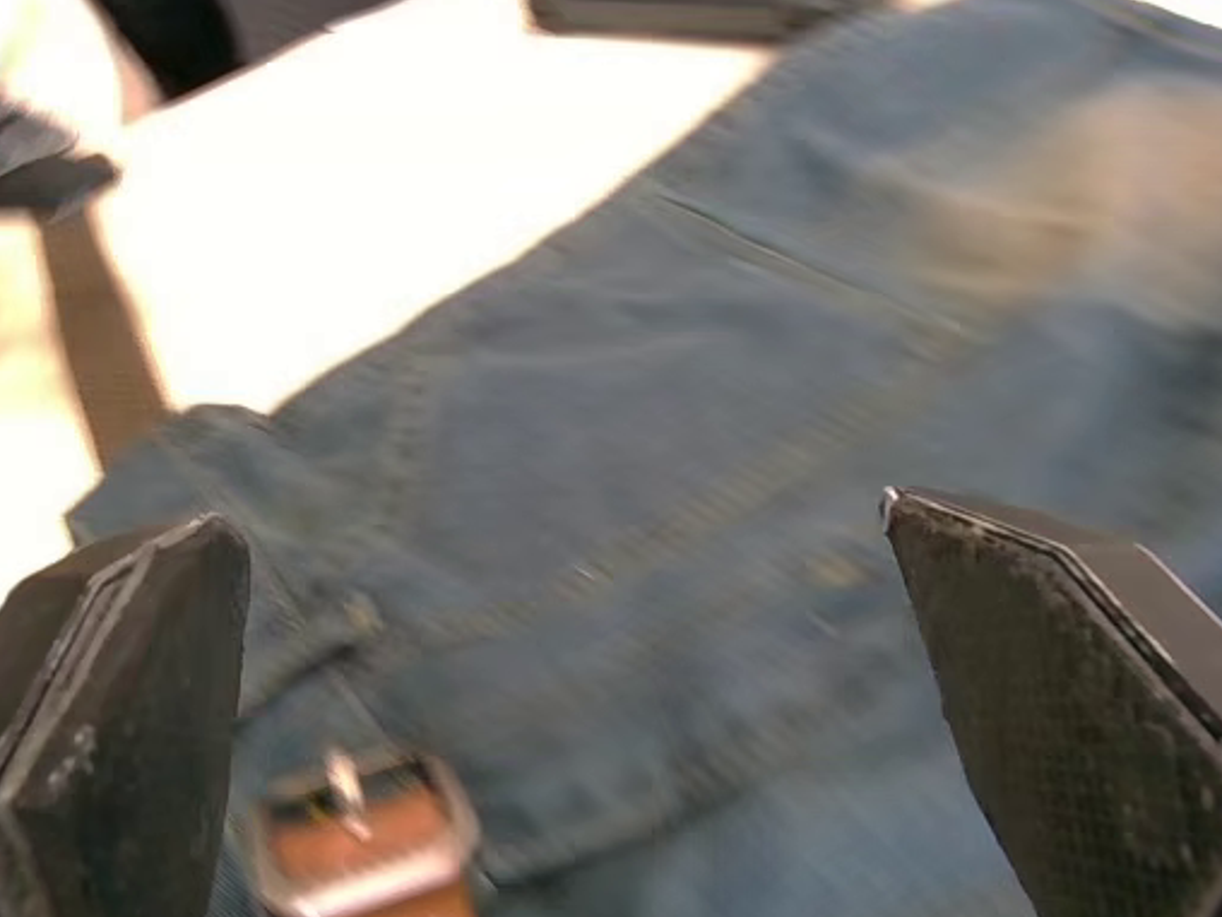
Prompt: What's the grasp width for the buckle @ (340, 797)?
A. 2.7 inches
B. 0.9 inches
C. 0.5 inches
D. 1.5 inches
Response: D. 1.5 inches

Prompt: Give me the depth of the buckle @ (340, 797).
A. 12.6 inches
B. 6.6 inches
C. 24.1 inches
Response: B. 6.6 inches

